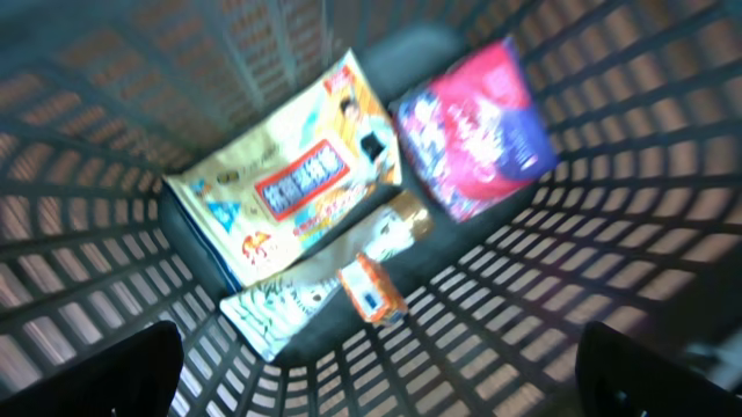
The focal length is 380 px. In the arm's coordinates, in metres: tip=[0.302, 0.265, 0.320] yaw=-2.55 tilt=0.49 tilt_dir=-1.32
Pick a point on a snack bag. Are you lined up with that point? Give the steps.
Snack bag: pixel (267, 195)
Spot straight below the gripper: (319, 243)
Error right in the picture ≈ -0.050 m
Error up in the picture ≈ 0.047 m
Picture right, in the arm's axes = (cos(yaw), sin(yaw)) = (cos(-2.55), sin(-2.55)) = (-0.830, -0.558)
Picture up, in the arm's axes = (-sin(yaw), cos(yaw)) = (0.558, -0.830)
Move = error right × picture right + error up × picture up = -0.050 × (-0.830, -0.558) + 0.047 × (0.558, -0.830) = (0.068, -0.011) m
Target = tip + move = (0.302, 0.265) + (0.068, -0.011) = (0.370, 0.254) m
Length of the move = √(0.068² + (-0.011)²) = 0.069 m
Lined up (within 0.02 m)? 0.069 ≥ 0.02, so no
